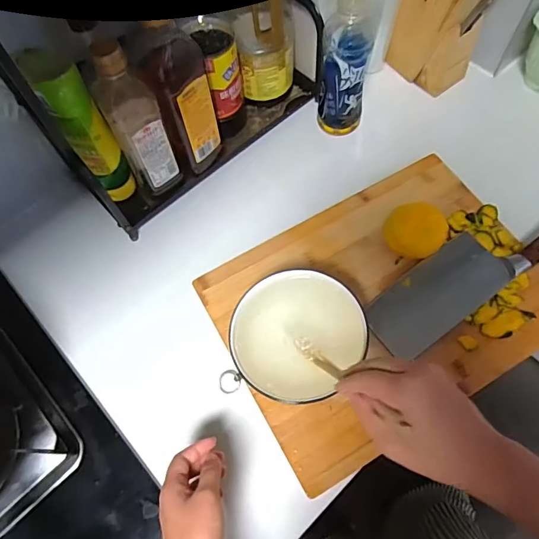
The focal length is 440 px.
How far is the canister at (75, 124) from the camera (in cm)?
55.8
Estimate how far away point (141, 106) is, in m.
0.522
